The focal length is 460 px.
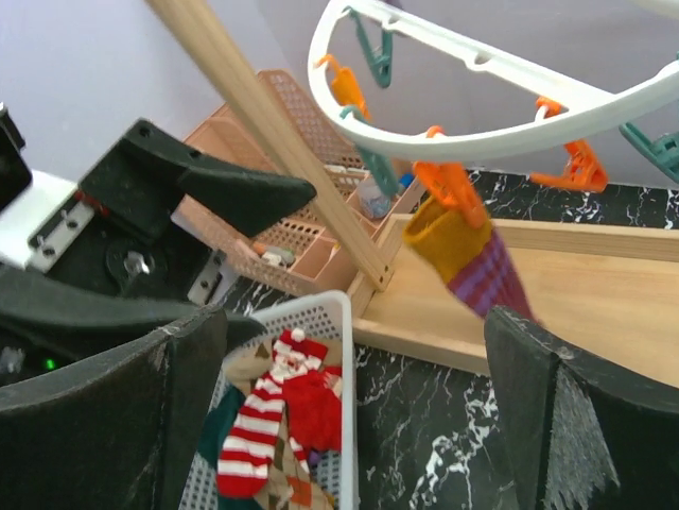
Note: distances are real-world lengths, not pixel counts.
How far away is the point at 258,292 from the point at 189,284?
646 millimetres

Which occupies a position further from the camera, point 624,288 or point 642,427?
point 624,288

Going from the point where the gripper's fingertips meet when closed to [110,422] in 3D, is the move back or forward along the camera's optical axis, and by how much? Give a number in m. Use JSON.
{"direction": "back", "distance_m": 0.063}

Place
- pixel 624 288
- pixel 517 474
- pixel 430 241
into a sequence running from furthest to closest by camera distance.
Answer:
pixel 624 288, pixel 430 241, pixel 517 474

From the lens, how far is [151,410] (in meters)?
0.101

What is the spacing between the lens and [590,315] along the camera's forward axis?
22.84 inches

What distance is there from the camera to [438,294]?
0.716m

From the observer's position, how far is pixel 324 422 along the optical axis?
599mm

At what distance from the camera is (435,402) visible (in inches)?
23.93

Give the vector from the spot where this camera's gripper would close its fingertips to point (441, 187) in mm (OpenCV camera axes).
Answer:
(56, -59, 118)

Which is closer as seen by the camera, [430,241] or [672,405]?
[672,405]

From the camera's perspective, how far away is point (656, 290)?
560 millimetres

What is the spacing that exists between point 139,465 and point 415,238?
0.728 feet

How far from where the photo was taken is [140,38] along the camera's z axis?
2.605 feet

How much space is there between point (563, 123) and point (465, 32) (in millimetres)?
582

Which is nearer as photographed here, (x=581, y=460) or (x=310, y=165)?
(x=581, y=460)

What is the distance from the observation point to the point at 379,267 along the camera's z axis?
29.75 inches

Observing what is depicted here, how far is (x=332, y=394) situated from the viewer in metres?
0.599

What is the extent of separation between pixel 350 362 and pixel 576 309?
1.023ft

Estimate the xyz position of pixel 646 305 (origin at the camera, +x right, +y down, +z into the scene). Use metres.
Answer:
(0.393, 0.064, 0.554)

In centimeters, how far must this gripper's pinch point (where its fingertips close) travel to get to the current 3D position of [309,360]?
56.3

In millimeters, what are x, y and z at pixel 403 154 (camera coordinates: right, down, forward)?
(35, -54, 246)

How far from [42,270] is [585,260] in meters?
0.639

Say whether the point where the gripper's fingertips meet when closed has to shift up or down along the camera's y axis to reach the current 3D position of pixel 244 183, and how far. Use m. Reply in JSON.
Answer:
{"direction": "up", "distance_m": 0.061}

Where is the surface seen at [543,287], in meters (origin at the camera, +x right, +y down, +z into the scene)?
(0.294, 0.046, 0.638)

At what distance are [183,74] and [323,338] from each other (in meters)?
0.540

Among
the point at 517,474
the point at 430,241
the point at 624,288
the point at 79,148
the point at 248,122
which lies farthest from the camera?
the point at 79,148
